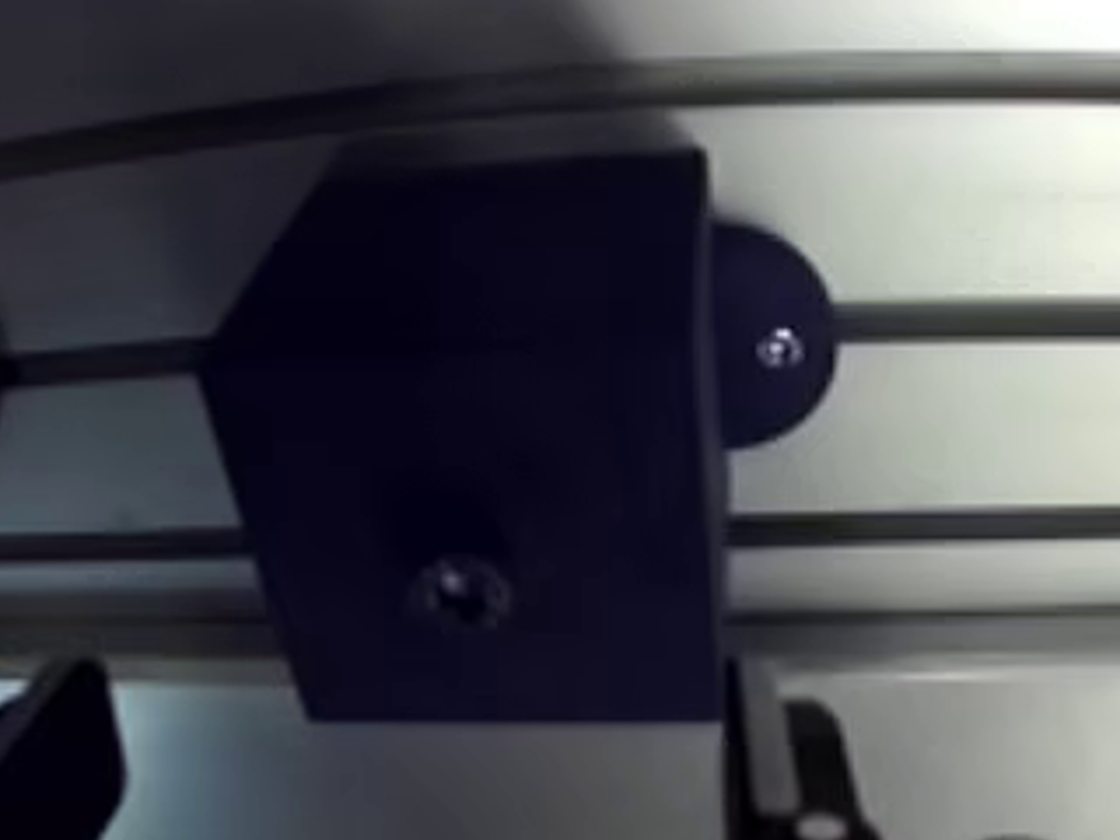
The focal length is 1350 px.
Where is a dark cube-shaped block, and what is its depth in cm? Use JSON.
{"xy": [456, 376], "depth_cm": 19.1}
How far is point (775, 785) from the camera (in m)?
0.137
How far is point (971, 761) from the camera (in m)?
0.313
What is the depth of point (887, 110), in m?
0.229
